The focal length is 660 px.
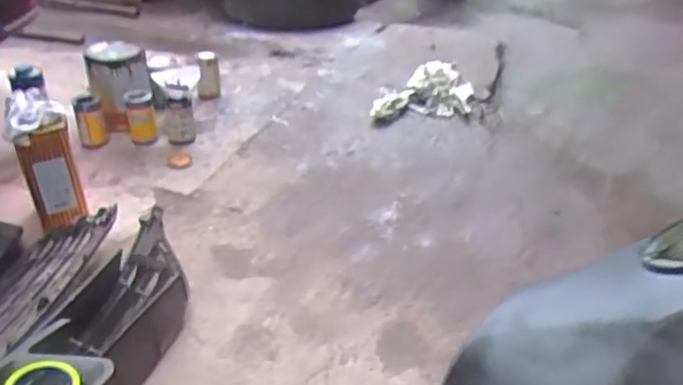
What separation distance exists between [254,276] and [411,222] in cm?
38.9

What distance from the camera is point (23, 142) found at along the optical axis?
4.120 feet

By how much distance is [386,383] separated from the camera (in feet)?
3.63

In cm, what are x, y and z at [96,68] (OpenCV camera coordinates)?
(-64.6, -32.7, 172.1)

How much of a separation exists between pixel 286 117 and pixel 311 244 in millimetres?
585

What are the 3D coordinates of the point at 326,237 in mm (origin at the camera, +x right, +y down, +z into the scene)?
(-33, 100, 1460)

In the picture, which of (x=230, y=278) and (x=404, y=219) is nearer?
(x=230, y=278)

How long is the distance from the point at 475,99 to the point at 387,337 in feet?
3.36

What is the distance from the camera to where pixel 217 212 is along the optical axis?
1464 millimetres

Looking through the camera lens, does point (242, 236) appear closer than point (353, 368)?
No

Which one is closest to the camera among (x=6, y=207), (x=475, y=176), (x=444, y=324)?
(x=444, y=324)

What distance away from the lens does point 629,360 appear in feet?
1.83

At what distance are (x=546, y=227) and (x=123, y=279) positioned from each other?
90.4cm

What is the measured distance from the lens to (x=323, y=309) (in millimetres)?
1248

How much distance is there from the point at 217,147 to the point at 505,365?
1.19 meters

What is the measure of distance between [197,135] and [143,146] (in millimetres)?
145

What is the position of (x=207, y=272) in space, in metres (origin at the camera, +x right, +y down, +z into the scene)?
(-0.269, 0.160, 1.306)

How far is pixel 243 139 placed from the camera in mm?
1808

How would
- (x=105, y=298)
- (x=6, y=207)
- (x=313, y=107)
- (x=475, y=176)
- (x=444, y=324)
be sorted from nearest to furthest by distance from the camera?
1. (x=105, y=298)
2. (x=444, y=324)
3. (x=6, y=207)
4. (x=475, y=176)
5. (x=313, y=107)

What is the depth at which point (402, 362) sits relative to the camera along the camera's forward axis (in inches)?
45.85

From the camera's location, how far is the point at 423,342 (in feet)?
4.04

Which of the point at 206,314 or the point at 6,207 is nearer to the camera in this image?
the point at 206,314

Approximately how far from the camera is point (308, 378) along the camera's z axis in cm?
110.6
